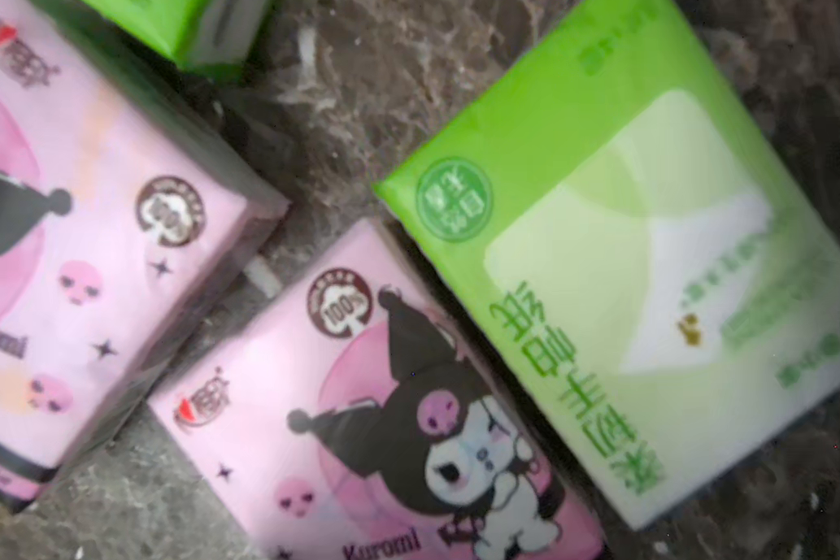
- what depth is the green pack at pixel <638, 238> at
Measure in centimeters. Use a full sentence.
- The green pack at pixel <638, 238> sits 8.5 cm from the camera.
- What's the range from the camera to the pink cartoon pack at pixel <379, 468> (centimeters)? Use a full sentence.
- Measured from the camera, the pink cartoon pack at pixel <379, 468> is 9.4 cm away.
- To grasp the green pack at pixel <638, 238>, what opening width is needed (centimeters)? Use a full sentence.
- To fit around the green pack at pixel <638, 238>, the fingers should spread 5.1 cm.
